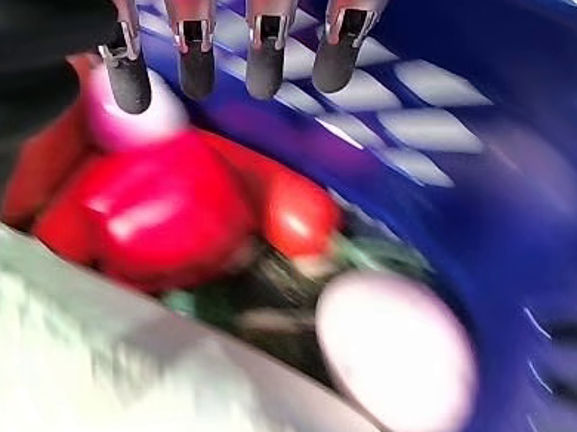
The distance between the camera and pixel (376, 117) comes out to 205 mm.
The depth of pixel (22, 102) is 52 mm.
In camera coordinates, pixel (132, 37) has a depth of 135 mm.
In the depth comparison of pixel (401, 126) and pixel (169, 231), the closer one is pixel (401, 126).
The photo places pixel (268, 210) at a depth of 273 mm.
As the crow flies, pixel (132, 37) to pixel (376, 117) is 109 mm.
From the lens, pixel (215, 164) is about 256 mm away.
